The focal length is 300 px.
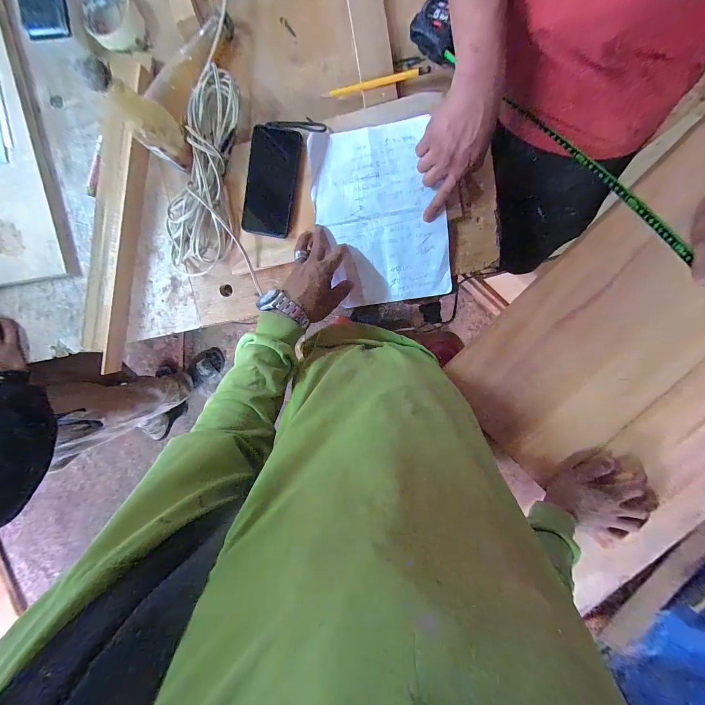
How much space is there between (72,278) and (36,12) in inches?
16.10

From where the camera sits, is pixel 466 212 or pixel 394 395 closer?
pixel 394 395

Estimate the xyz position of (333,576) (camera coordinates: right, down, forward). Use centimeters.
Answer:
(-0.8, 9.9, 13.2)

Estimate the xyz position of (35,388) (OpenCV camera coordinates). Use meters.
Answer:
(-0.602, 0.068, 0.570)

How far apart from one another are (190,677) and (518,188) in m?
0.781

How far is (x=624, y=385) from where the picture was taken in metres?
0.476

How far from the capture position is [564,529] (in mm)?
434

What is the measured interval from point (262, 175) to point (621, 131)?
55.1cm

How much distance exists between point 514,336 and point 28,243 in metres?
0.824

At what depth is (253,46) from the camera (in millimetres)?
504

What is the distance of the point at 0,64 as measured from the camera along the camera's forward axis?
0.510 m

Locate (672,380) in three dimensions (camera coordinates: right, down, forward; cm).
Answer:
(49.9, 4.4, 46.9)

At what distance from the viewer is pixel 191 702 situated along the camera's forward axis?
11.2 centimetres

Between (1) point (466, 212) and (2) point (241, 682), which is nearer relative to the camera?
(2) point (241, 682)

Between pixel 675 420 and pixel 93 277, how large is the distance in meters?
1.004

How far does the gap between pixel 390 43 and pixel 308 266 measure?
1.336ft

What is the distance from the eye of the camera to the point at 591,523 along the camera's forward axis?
46.2cm

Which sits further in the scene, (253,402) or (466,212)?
(466,212)

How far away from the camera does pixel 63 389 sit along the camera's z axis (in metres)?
0.607

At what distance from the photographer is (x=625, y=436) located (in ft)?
1.606

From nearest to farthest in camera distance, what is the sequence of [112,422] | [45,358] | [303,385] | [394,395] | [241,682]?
[241,682]
[394,395]
[303,385]
[45,358]
[112,422]

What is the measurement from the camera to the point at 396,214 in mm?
496

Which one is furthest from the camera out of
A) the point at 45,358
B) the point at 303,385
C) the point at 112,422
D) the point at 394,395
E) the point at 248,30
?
the point at 112,422
